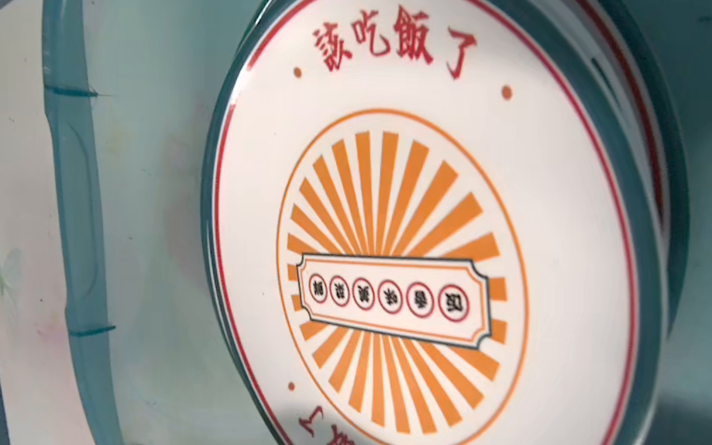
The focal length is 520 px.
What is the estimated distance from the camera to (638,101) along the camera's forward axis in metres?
0.14

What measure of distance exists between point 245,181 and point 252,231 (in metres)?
0.02

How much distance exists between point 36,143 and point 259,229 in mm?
317

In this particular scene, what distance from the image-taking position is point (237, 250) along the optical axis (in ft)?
0.76

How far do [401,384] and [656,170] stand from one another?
100 millimetres

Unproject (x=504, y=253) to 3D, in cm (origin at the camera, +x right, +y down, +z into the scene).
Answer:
(4.3, 0.9, 15.1)

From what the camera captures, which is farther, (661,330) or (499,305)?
(499,305)

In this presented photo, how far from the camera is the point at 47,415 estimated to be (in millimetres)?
499

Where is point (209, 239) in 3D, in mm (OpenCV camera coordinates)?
(-68, 9, 242)

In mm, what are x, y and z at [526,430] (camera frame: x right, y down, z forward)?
(50, 57, 150)

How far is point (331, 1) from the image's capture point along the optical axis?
18.1cm

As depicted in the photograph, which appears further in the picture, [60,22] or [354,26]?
[60,22]

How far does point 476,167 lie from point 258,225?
0.341 feet

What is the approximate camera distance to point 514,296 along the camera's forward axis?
5.91 inches

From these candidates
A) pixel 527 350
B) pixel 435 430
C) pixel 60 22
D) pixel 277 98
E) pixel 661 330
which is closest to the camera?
pixel 661 330

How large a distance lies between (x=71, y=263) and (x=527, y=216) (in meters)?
0.21

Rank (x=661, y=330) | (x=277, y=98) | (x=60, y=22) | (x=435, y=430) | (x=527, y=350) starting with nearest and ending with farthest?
(x=661, y=330) → (x=527, y=350) → (x=435, y=430) → (x=277, y=98) → (x=60, y=22)

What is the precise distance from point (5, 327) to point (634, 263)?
24.09 inches

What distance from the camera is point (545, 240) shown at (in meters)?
0.14

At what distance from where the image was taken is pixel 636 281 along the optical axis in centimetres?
12.7

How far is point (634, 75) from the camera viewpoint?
0.452ft

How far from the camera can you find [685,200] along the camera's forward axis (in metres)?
0.15

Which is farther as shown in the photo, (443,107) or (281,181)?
(281,181)
